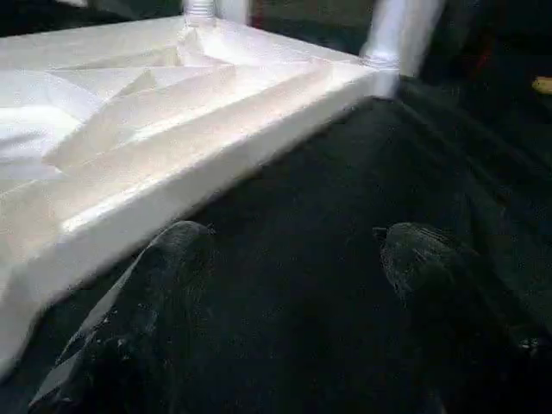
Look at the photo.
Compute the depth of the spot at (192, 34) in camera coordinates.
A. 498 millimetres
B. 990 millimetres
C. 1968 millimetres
A

